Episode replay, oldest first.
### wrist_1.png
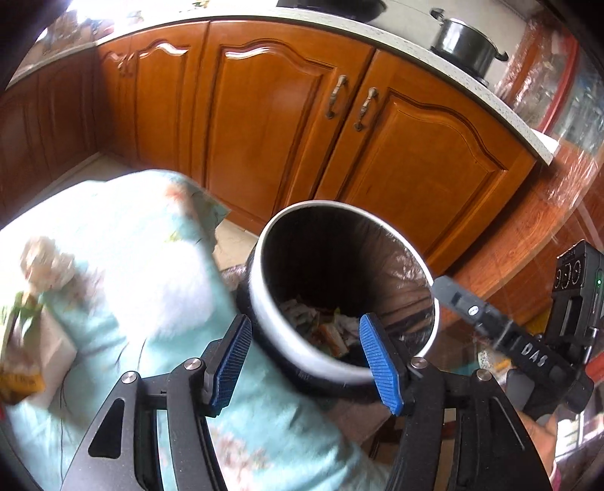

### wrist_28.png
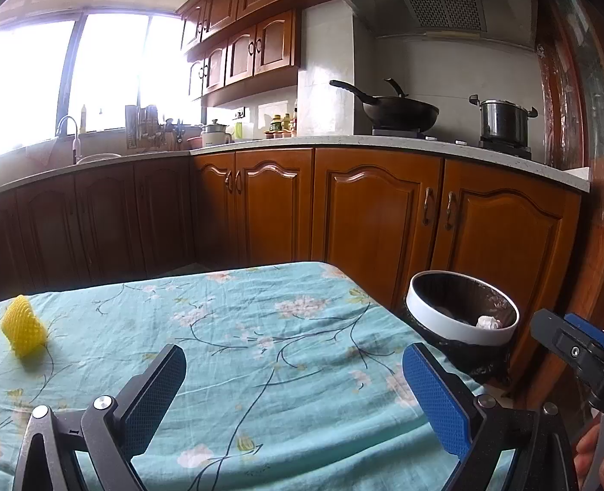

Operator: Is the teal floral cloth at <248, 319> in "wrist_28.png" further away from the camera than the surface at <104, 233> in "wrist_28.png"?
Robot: No.
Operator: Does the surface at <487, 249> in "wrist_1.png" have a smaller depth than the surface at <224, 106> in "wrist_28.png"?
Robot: Yes.
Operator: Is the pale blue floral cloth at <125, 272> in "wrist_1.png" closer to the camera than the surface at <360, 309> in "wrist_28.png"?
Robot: Yes.
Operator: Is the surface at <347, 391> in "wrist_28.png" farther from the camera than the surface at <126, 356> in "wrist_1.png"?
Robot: Yes.
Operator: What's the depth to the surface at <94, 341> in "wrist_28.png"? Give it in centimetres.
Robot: Approximately 26.4 cm.
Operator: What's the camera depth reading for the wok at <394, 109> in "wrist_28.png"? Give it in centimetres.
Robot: Approximately 86.3 cm.
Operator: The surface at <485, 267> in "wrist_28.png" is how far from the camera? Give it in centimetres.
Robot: Approximately 65.1 cm.
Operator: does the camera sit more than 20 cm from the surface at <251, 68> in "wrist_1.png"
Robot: Yes.
